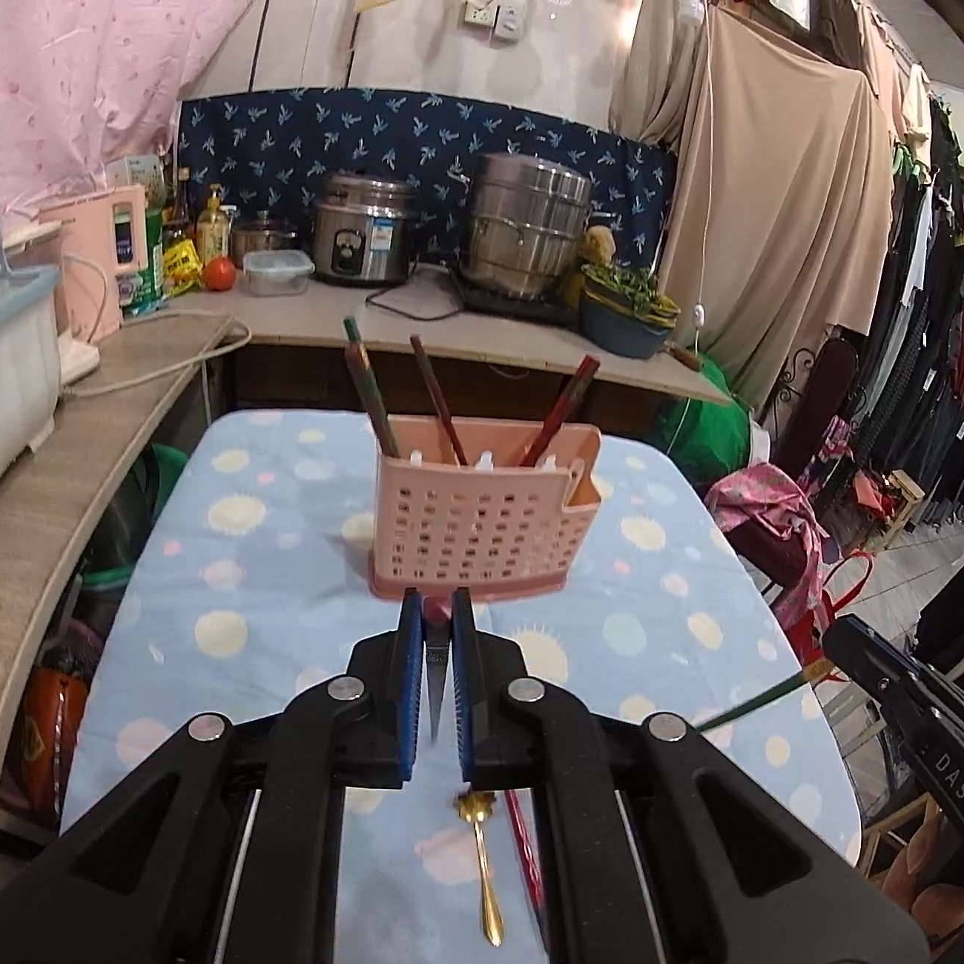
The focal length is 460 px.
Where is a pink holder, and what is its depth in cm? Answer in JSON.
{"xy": [480, 520], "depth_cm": 33.6}
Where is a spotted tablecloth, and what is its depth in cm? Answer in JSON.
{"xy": [258, 564], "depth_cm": 38.7}
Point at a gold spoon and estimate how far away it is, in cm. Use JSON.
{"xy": [486, 868], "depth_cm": 21.4}
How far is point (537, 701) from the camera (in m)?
0.070
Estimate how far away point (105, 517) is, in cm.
53.1
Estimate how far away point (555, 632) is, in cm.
37.7
